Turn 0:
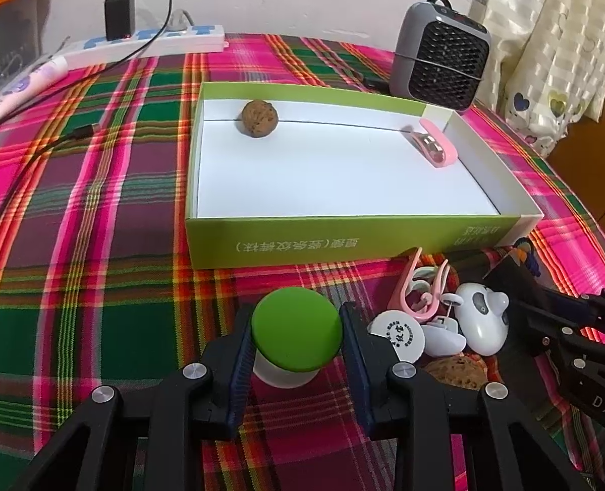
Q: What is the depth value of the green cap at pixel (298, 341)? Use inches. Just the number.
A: 3.9
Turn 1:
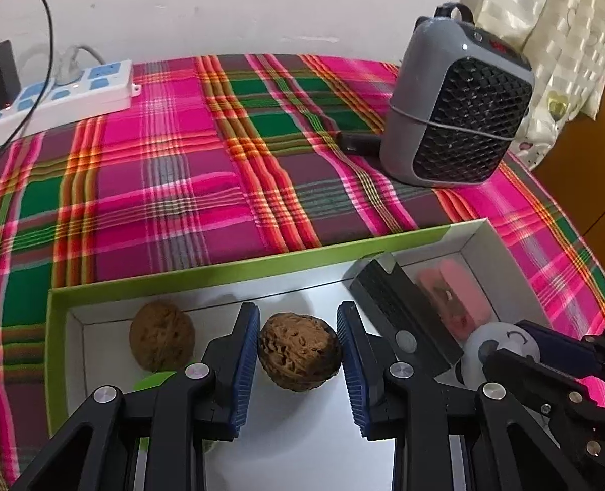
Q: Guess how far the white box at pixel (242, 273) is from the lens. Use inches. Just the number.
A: 5.1
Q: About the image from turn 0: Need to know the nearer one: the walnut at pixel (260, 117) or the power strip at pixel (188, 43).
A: walnut
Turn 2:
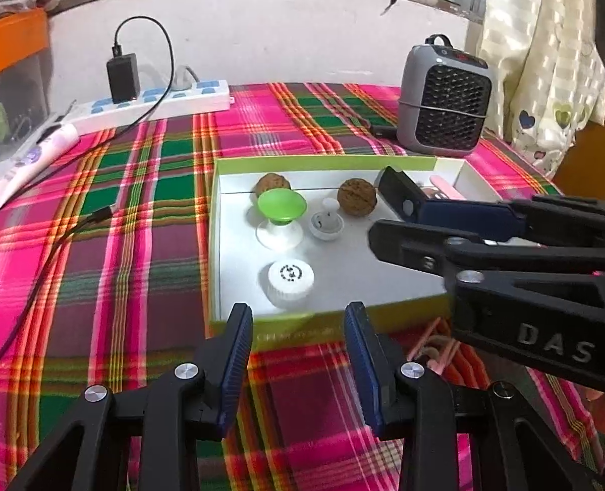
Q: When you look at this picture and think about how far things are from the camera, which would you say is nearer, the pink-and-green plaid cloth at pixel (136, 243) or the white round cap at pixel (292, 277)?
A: white round cap
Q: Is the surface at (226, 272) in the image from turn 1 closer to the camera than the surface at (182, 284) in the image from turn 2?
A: yep
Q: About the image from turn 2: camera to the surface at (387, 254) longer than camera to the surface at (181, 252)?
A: nope
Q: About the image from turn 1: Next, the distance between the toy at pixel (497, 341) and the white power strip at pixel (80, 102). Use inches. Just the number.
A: 13.6
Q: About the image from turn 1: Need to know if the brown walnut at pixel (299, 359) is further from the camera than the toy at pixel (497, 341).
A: nope
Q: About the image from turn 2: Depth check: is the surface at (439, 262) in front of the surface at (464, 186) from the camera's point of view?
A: yep
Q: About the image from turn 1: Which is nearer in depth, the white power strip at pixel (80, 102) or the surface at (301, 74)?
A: white power strip at pixel (80, 102)
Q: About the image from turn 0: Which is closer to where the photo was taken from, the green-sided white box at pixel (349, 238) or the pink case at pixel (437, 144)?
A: green-sided white box
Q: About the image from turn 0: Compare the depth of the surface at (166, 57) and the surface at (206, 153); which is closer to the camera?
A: surface at (206, 153)
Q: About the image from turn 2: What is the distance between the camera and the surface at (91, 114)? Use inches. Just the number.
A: 12.8
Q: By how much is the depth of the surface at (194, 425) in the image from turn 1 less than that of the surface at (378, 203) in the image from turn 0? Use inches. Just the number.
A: 5.5
